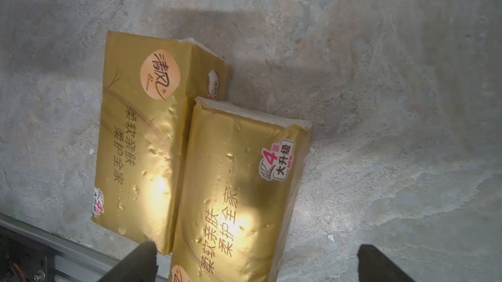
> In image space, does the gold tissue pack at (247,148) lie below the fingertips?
no
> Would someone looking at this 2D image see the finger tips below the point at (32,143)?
yes
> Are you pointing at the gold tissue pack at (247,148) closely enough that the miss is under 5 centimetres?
yes
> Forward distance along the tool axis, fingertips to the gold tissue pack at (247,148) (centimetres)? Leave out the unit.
5.0
